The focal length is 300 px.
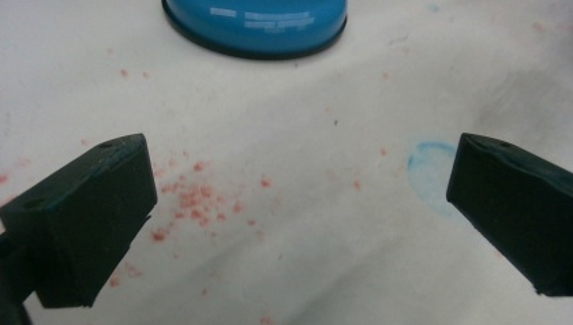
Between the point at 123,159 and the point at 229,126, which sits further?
the point at 229,126

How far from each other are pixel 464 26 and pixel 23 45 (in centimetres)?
34.1

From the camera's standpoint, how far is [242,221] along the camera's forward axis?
130mm

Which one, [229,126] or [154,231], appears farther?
[229,126]

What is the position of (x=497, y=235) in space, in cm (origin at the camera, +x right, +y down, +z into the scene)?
(5.0, 1.7, 7.0)

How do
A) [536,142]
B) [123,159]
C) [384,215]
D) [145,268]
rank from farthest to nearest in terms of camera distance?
[536,142] > [384,215] > [145,268] > [123,159]

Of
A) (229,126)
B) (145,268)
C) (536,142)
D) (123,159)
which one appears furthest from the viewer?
(536,142)

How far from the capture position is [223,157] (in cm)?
14.9

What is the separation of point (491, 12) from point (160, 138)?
34.0cm

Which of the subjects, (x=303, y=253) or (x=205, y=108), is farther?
(x=205, y=108)

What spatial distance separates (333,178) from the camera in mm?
151

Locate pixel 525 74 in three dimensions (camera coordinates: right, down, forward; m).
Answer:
(0.192, -0.071, 0.236)

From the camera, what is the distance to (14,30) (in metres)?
0.183

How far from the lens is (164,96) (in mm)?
169

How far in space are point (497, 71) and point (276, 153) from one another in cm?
20.1

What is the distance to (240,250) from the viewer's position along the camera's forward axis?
0.401 feet

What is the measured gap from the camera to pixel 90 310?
10.3cm

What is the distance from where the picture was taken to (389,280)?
12.3 centimetres

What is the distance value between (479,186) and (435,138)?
11.4 centimetres

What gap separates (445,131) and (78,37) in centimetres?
24.0

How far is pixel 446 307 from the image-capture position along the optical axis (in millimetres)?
120

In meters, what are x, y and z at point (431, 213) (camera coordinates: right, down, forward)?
(0.072, 0.025, 0.145)

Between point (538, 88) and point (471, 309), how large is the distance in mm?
197
